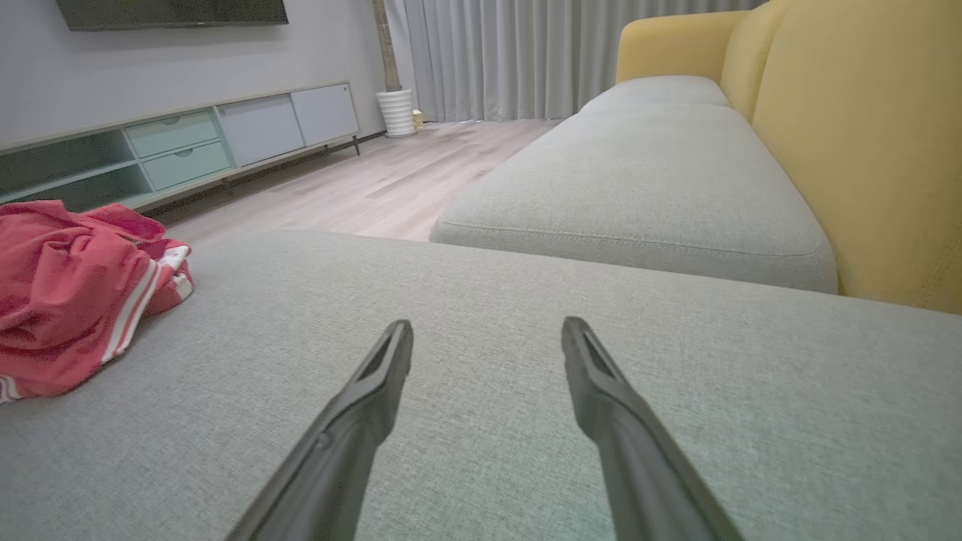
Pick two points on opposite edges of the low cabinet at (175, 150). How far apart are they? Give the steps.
Real span ~ 38.4 cm
Opposite edges: (168, 112), (185, 195)
Span in pixels = sqrt((185 - 168)**2 + (195 - 112)**2) = 85 px
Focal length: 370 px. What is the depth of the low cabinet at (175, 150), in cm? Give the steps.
Depth = focal length * real span / span in pixels = 370 * 38.4 / 85 = 167.2 cm
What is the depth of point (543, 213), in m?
0.536
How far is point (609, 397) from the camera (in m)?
0.080
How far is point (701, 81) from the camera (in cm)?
185.5
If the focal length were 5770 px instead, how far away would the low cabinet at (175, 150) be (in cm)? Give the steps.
Depth = focal length * real span / span in pixels = 5770 * 38.4 / 85 = 2606.7 cm
